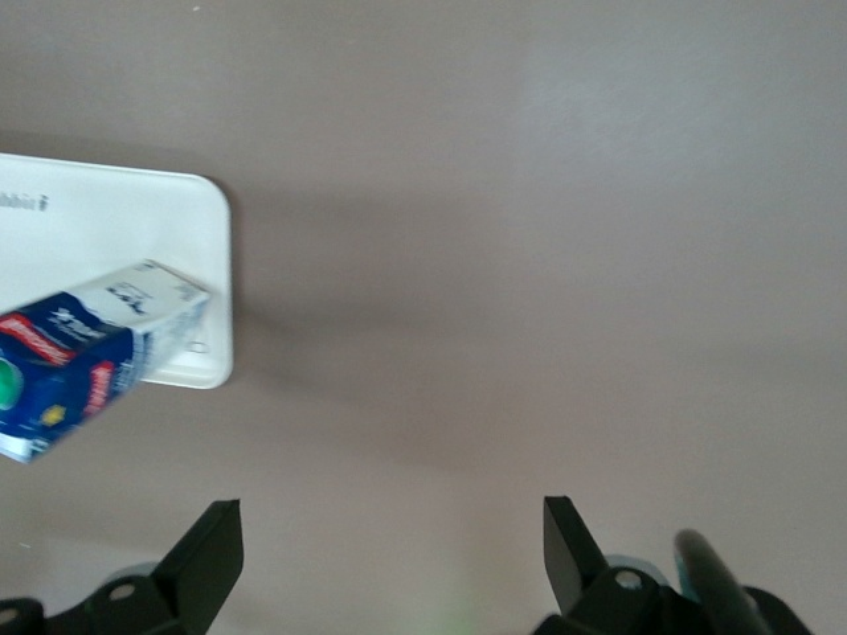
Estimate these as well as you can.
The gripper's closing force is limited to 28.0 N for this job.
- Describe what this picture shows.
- A blue and white carton with red labels lies partly over the edge of a white tray on a plain greyish surface, with dark gripper fingers at the bottom of the view.
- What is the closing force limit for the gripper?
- 28.0 N
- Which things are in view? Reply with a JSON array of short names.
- ["carton", "white tray", "gripper fingers", "greyish surface"]
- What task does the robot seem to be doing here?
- Possibly moving a carton on or off a tray
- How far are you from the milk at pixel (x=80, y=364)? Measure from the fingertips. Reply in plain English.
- Around 30 cm, I'd say.
